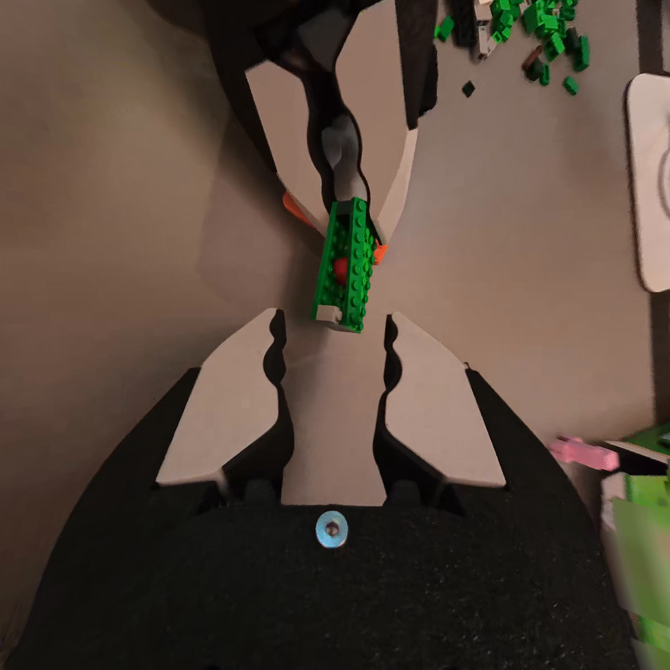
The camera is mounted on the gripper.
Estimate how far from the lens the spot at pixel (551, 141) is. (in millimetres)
253 millimetres from the camera.
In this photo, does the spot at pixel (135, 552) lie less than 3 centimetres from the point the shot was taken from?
no
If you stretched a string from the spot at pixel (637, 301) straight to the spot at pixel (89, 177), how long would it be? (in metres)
About 0.484 metres apart.
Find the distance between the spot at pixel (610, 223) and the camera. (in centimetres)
It's roughly 28.6 centimetres from the lens.
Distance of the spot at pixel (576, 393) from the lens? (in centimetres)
Its depth is about 27.6 centimetres.
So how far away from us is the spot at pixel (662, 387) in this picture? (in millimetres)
331 millimetres from the camera.
